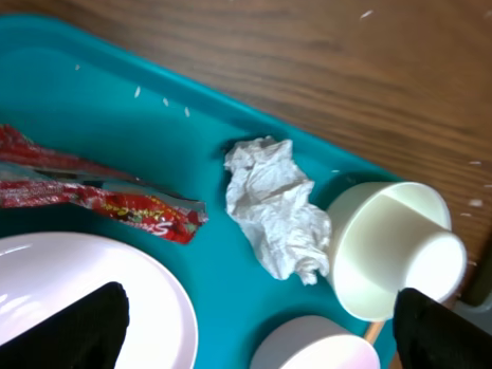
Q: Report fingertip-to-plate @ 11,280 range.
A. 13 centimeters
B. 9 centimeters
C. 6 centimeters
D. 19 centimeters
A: D
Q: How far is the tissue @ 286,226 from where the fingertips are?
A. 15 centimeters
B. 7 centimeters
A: A
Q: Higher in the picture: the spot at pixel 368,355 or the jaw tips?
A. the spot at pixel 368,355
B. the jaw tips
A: B
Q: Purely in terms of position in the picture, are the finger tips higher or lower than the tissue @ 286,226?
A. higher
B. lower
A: B
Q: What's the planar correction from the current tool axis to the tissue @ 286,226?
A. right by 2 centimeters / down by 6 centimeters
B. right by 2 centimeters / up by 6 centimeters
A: A
